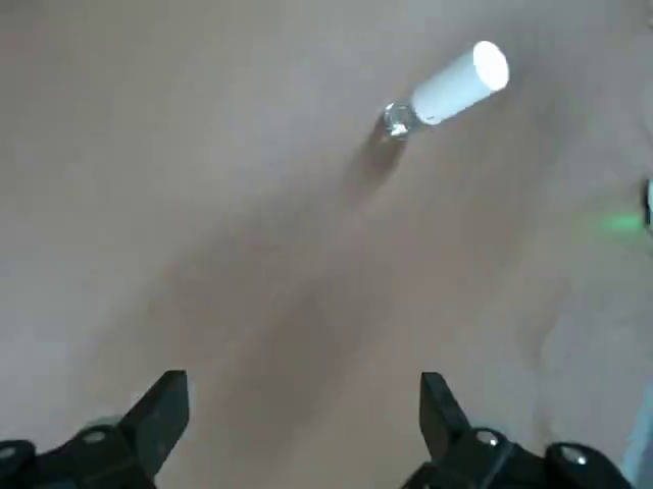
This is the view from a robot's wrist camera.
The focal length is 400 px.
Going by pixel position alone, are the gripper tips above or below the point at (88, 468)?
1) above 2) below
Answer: 1)
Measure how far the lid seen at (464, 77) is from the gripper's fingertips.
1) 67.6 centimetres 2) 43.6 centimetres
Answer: 2)
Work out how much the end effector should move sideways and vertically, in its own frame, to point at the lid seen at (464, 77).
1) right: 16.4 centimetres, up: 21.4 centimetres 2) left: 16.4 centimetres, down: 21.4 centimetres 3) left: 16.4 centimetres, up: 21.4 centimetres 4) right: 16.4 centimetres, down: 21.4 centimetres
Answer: 1)
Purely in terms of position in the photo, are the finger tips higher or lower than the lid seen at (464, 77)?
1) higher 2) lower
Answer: 2)
